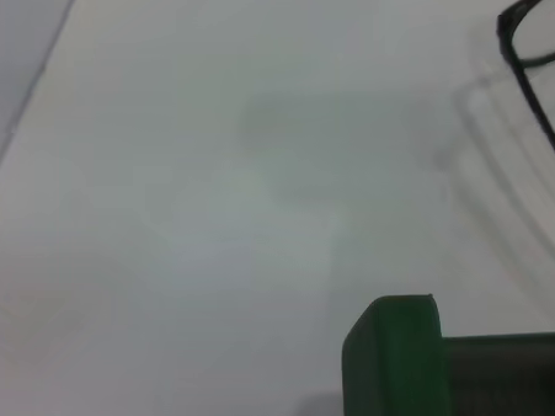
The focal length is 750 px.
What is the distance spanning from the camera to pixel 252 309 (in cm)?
33.3

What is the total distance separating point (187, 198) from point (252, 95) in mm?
64

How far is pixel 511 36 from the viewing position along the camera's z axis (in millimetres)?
365

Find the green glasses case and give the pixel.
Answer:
(460, 400)

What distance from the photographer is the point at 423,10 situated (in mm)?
382

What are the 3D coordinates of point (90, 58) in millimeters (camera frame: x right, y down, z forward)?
(-104, -84, 414)

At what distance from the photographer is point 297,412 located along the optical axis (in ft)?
1.020

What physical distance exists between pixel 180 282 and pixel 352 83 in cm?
13.0

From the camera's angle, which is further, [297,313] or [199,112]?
[199,112]

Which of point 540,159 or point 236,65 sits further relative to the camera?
point 236,65

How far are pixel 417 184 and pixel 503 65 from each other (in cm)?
7.3

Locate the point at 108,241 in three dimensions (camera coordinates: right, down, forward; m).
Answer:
(-0.082, 0.017, 0.363)

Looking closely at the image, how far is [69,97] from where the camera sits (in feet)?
1.328

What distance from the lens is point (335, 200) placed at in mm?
347

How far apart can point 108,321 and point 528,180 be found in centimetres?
19.8

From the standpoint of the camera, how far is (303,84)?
14.89 inches

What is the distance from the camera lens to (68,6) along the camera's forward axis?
1.403ft
